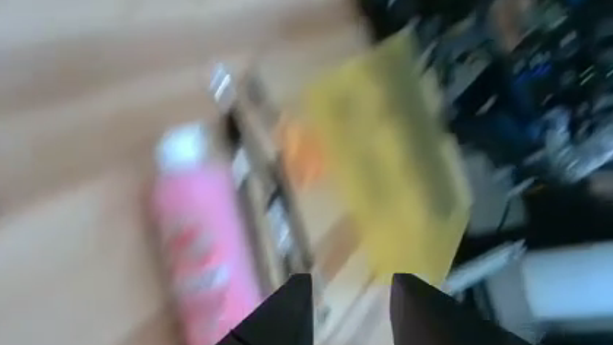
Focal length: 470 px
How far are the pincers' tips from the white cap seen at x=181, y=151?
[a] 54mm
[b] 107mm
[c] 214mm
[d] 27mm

c

